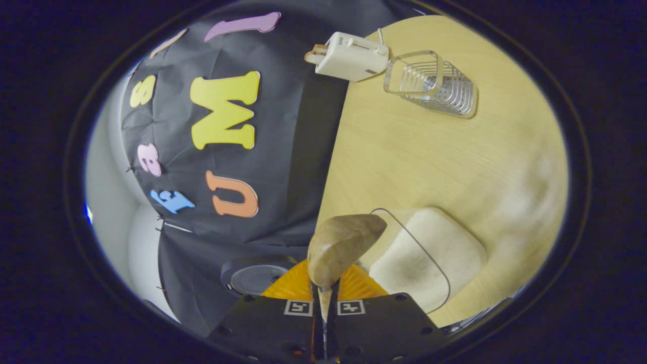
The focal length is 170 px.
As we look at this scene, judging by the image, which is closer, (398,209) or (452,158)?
(452,158)

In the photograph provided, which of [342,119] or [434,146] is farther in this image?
[342,119]

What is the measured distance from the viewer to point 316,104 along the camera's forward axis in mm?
549

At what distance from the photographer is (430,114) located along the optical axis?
231mm

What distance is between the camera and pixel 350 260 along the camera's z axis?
0.10 meters

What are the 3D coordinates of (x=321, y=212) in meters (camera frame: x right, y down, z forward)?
(0.004, 0.092, 0.901)

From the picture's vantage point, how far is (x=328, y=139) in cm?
67.6

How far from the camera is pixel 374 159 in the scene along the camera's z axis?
42.7cm

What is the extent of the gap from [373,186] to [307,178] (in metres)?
0.43

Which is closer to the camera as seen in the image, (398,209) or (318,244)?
(318,244)

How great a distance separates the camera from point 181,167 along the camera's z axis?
61.9cm

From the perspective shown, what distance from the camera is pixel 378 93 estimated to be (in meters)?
0.37

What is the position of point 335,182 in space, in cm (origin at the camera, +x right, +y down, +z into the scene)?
(6.2, -7.1, 69.7)

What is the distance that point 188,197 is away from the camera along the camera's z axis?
0.76 metres

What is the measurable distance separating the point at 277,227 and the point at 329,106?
84.5 centimetres

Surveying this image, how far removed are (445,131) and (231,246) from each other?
1.34 m

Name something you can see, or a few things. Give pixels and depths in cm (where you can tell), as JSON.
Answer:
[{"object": "wire chopstick holder", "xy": [434, 83]}, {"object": "rice container", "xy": [426, 257]}, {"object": "spoon", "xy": [341, 248], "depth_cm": 9.0}]

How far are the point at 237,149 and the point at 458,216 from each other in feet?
2.54
